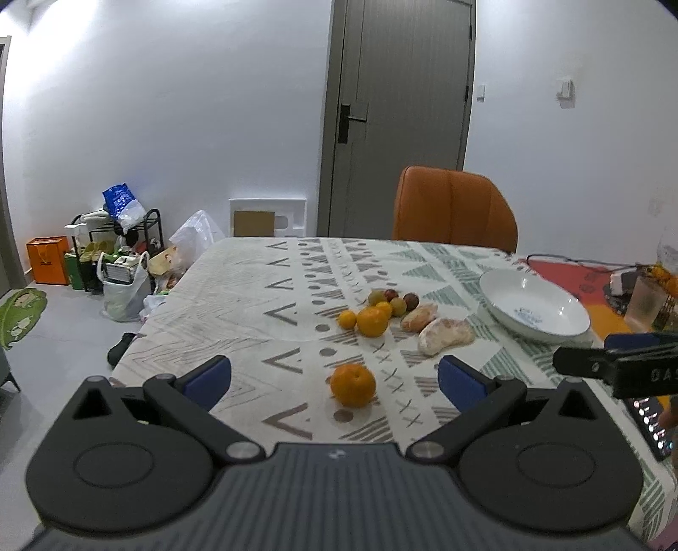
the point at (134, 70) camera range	51.2 in
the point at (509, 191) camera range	54.5 in
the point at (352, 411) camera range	11.0 in
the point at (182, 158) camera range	64.0 in
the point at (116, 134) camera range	57.8 in
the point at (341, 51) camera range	56.8 in
